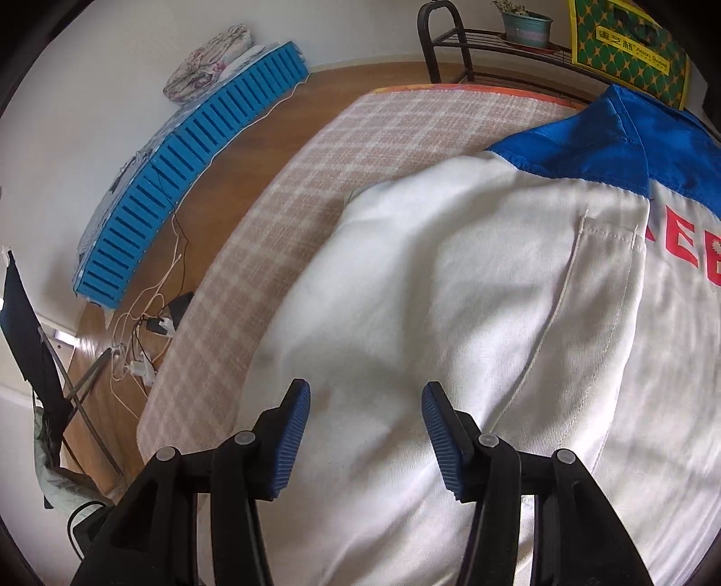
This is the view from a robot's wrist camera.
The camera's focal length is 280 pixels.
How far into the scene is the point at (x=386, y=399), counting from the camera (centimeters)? The depth is 13.7 cm.
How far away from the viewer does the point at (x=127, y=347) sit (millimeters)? It's roughly 825 mm from the lens.
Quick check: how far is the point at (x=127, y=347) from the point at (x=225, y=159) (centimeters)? Roughly 94.9 cm.
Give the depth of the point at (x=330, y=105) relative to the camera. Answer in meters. Depth: 0.918 m.
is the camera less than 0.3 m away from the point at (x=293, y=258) yes
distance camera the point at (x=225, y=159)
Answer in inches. Estimated at 41.4 in.
